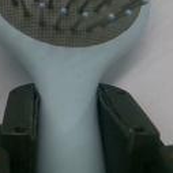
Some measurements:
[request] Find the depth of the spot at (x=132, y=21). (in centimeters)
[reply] Its depth is about 10 cm.
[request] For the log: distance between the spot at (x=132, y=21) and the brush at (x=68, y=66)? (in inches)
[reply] The distance is about 1 in.
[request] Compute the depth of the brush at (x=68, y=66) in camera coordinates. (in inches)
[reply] I'd say 4 in.
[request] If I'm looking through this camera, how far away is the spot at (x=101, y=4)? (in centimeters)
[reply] It's 9 cm away.
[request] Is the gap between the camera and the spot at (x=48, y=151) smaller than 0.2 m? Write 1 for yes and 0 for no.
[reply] 1
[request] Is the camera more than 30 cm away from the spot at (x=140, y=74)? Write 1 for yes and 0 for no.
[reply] 0
